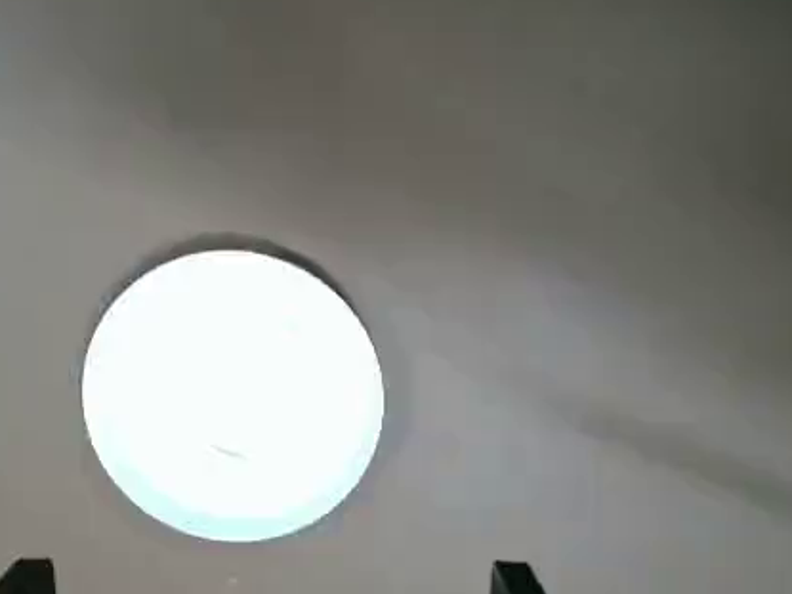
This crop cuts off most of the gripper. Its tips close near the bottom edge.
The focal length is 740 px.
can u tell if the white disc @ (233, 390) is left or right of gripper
Relative to the end effector, the white disc @ (233, 390) falls on the left.
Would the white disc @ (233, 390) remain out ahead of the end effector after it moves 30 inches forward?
no
